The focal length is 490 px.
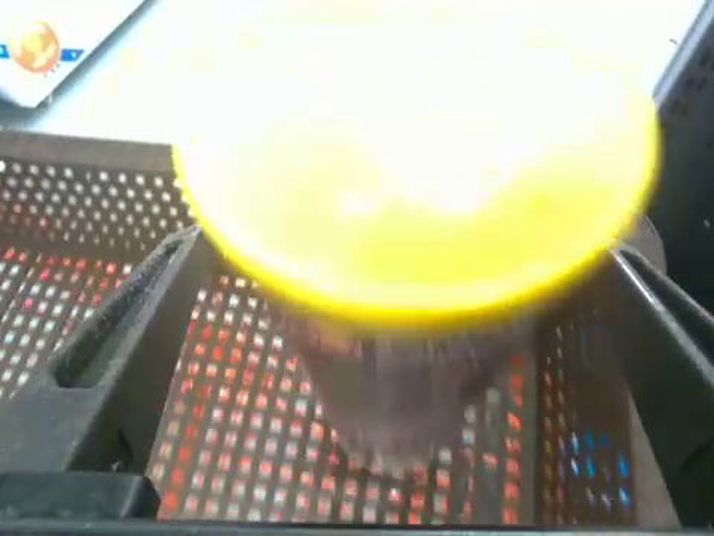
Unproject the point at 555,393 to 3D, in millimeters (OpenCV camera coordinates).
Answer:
(99, 63, 243)

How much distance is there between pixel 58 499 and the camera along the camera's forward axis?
6.3 centimetres

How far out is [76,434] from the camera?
71 mm

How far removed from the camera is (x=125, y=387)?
85 mm

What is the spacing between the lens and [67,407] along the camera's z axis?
0.248 feet

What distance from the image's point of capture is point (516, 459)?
0.249 metres

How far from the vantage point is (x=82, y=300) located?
300mm

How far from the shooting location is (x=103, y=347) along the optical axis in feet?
0.300

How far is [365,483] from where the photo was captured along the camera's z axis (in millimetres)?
246

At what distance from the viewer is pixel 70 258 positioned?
31.2cm
